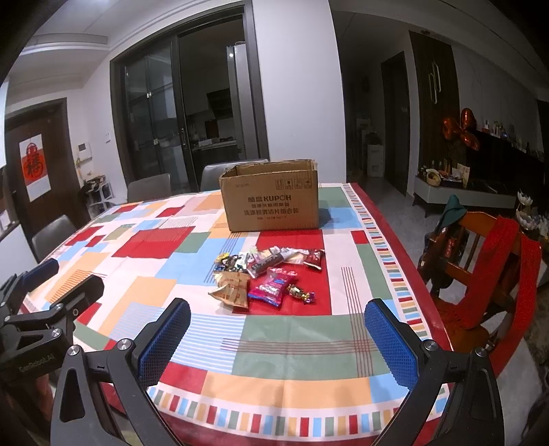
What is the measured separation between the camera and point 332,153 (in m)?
1.501

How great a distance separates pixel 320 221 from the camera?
0.565 m

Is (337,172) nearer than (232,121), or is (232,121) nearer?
(337,172)

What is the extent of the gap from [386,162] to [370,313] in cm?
378.5

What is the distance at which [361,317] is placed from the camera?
28.5 cm

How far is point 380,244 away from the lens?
0.442 m

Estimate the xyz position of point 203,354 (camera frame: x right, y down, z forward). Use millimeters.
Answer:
(-106, 168, 254)

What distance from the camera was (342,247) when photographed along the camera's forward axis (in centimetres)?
44.8

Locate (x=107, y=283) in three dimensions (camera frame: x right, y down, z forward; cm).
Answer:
(-43.2, 11.9, 39.9)

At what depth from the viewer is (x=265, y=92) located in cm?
130.8

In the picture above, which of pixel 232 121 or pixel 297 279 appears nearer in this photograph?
pixel 297 279

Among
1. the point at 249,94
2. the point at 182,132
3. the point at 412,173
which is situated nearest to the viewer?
the point at 249,94

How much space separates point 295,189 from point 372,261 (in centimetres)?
23.1

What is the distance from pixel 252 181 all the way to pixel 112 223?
2.633 feet

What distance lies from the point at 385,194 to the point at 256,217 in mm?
2728

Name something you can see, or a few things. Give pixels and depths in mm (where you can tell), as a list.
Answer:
- open brown cardboard box (270, 195): 488 mm
- red cloth (487, 271)
- pink packet (269, 290): 334 mm
- tan packet (232, 287): 325 mm

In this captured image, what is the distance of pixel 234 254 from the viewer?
469 mm

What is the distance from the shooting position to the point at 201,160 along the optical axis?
139.90 inches
